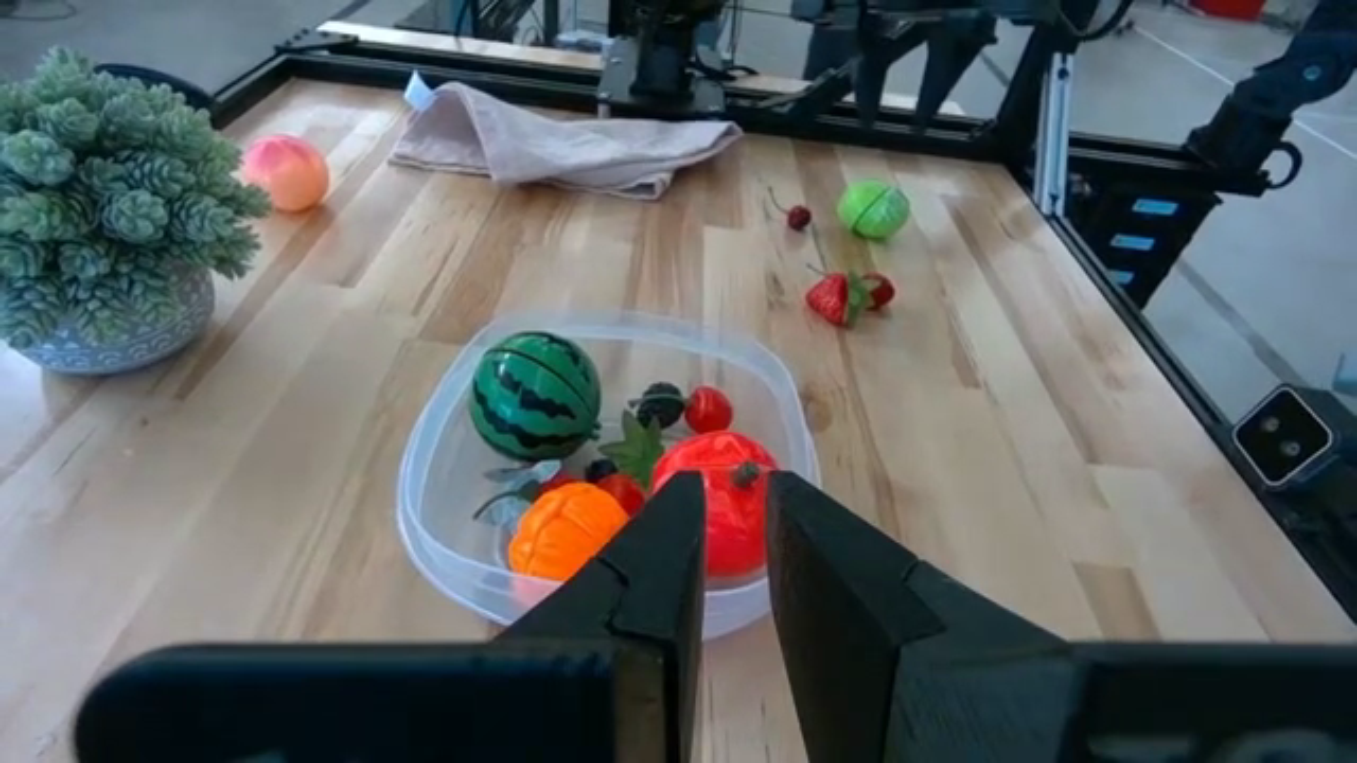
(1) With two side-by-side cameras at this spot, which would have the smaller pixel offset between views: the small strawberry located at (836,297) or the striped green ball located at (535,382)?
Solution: The small strawberry.
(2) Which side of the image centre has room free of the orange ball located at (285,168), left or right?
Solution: Right.
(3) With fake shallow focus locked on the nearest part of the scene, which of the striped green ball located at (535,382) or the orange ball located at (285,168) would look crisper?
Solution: The striped green ball.
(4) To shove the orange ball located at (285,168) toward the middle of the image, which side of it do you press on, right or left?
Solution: Left.
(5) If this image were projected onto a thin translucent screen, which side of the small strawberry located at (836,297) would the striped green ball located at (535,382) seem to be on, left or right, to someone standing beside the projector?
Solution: Left.
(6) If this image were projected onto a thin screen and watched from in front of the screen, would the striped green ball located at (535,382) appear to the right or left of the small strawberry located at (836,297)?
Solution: Left.
